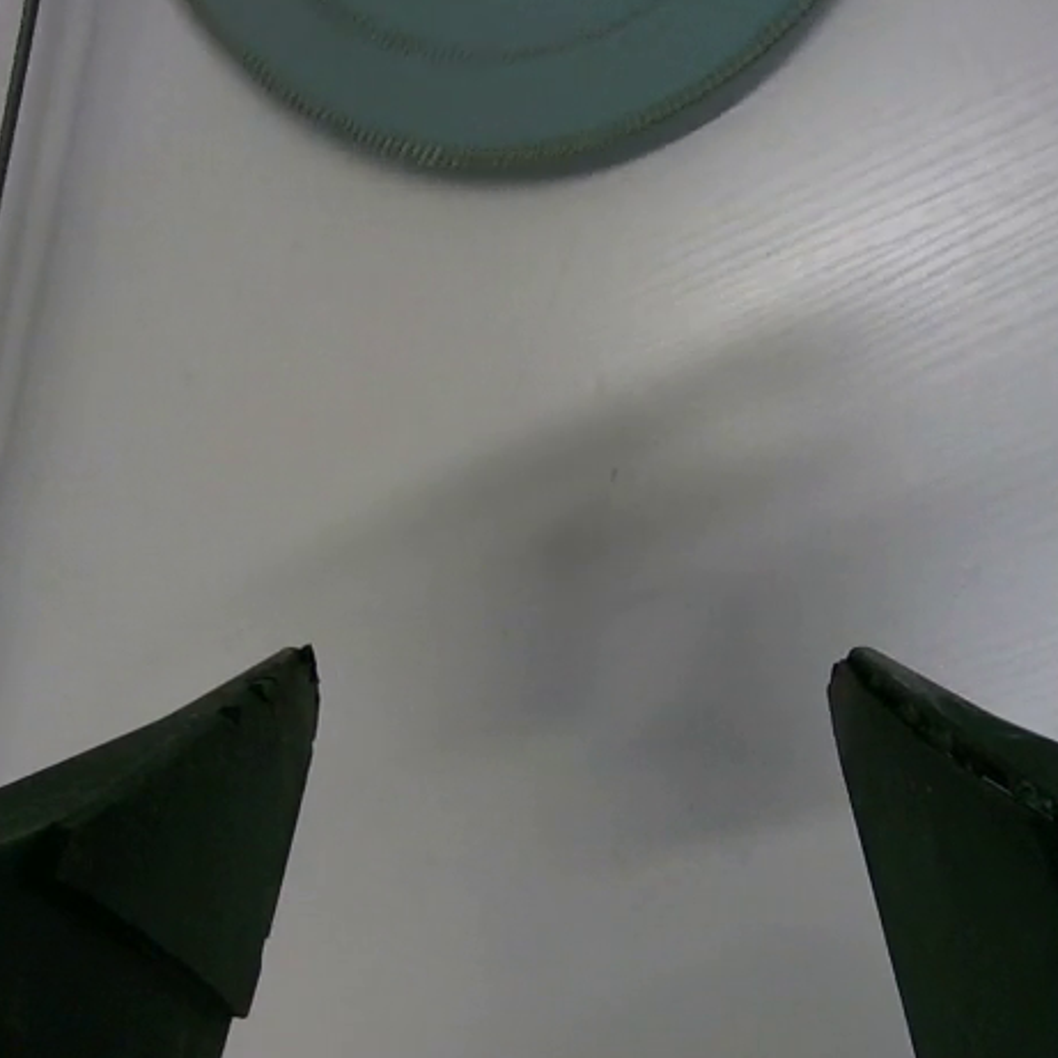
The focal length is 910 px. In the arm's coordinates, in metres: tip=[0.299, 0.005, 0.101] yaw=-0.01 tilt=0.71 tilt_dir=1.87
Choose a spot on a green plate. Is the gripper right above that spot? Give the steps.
Green plate: at (448, 69)
Spot straight below the gripper: (677, 538)
Offset right in the image ≈ -0.061 m
Offset up in the image ≈ 0.127 m
Image right, in the arm's axes = (cos(yaw), sin(yaw)) = (cos(-0.01), sin(-0.01)) = (1.000, -0.010)
Image up, in the arm's axes = (-sin(yaw), cos(yaw)) = (0.010, 1.000)
Move = offset right * image right + offset up * image up = -0.061 * (1.000, -0.010) + 0.127 * (0.010, 1.000) = (-0.060, 0.128) m
Goal = tip + move = (0.299, 0.005) + (-0.060, 0.128) = (0.239, 0.133) m
Length of the move = sqrt((-0.060)^2 + 0.128^2) = 0.141 m
Lined up (within 0.02 m)? 0.141 >= 0.02, so no
